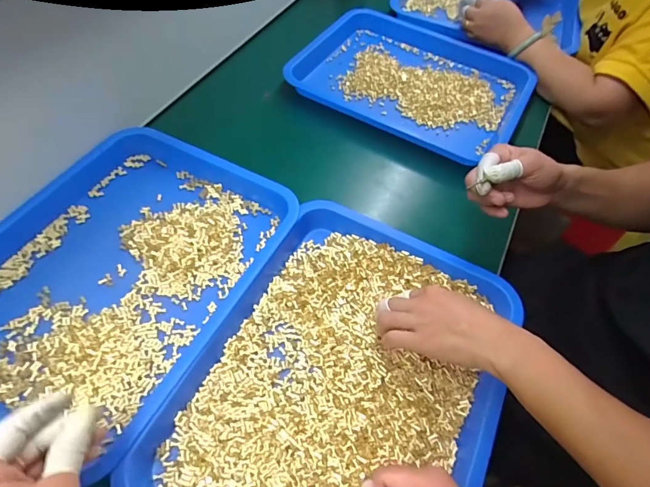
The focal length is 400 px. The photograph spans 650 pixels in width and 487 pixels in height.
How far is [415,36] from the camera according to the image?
786 millimetres

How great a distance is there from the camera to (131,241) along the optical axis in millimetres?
498

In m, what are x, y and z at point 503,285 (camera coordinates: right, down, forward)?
(0.211, 0.050, 0.465)

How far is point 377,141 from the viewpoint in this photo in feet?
2.259

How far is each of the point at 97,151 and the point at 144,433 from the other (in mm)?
381

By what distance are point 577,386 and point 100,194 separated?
582 mm

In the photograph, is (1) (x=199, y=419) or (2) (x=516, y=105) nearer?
(1) (x=199, y=419)

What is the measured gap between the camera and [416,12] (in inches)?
33.62

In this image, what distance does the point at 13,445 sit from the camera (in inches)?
10.54

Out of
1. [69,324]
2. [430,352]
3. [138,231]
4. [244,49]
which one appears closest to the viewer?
[430,352]

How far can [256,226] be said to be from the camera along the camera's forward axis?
523 mm

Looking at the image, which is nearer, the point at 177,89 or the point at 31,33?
the point at 31,33

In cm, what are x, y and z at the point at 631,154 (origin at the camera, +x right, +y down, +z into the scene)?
(61.9, -17.8, 79.7)

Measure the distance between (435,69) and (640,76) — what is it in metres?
0.322

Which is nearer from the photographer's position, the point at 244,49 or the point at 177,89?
the point at 177,89

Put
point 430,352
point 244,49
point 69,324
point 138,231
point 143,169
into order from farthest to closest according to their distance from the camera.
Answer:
1. point 244,49
2. point 143,169
3. point 138,231
4. point 69,324
5. point 430,352

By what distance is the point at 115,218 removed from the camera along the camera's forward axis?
51.9 cm

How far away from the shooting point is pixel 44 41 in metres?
0.467

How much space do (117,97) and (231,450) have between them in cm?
49.2

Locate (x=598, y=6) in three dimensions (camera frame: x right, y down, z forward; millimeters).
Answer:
(505, -438, 740)

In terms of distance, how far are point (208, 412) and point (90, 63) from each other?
46.0 cm

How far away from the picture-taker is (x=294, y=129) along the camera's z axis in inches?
28.87

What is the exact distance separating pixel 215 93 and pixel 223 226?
0.331m
